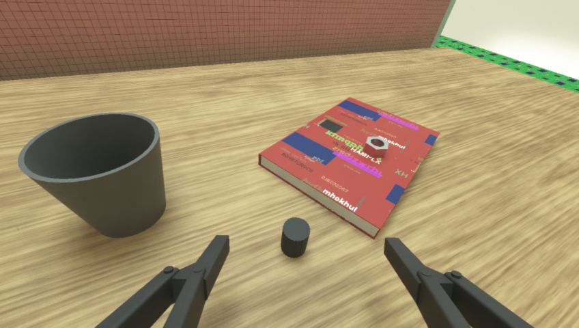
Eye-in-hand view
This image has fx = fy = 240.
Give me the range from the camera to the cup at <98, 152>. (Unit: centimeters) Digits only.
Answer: 21
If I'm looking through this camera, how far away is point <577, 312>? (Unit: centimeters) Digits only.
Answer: 20
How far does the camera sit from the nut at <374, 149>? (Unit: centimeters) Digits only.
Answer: 29
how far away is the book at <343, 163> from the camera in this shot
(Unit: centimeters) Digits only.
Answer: 28
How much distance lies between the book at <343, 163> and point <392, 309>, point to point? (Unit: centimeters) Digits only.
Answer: 15
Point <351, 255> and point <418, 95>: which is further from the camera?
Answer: point <418, 95>
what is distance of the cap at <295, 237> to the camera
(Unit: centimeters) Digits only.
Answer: 19
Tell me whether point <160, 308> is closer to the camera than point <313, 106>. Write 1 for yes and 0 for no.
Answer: 1
